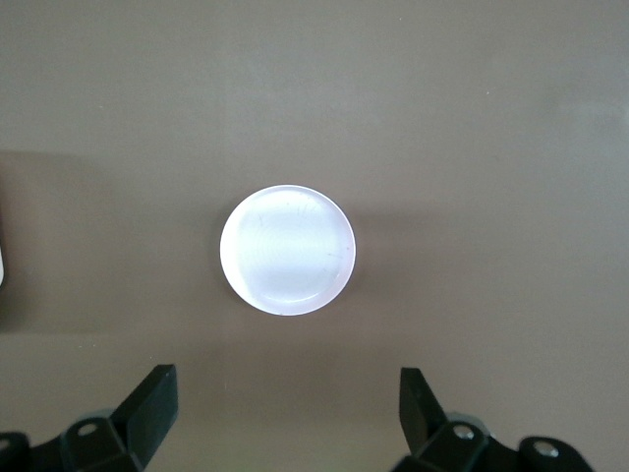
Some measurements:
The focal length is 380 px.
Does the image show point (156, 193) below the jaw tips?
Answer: No.
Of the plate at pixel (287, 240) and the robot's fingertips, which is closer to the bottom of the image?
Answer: The robot's fingertips.
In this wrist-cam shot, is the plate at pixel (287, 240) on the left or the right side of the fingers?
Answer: Left.
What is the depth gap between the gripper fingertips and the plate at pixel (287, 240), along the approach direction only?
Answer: About 37.4 centimetres.
